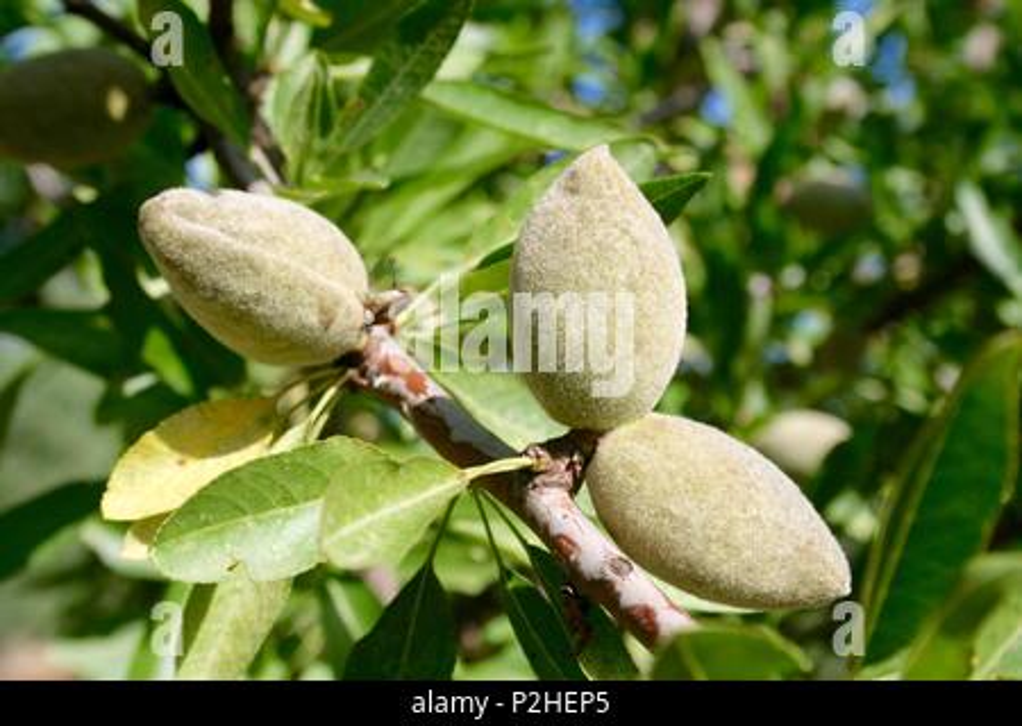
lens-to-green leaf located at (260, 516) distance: 25.4 centimetres.
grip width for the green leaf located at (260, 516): 1.6 centimetres.
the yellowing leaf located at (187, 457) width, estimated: 1.1 centimetres.
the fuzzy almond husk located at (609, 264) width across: 2.3 centimetres.
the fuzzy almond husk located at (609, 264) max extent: 3.8 centimetres.
